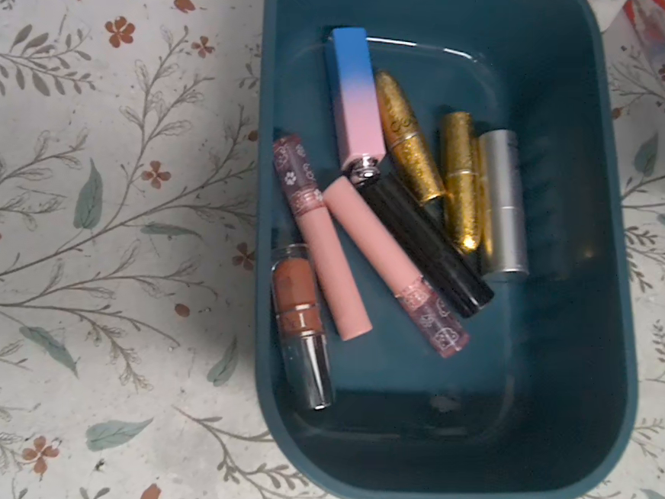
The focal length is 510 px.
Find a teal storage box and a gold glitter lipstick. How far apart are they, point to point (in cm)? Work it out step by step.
Teal storage box: pixel (501, 423), depth ≈ 27.0 cm
Gold glitter lipstick: pixel (399, 122), depth ≈ 27.6 cm
Offset across the image ≈ 15.9 cm
Depth offset = 27.6 - 27.0 = 0.6 cm
Distance = √(offset across the image² + depth offset²) = √(15.9² + 0.6²) = 15.9 cm
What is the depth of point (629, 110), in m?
0.322
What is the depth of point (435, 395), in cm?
27.0
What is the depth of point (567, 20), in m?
0.252
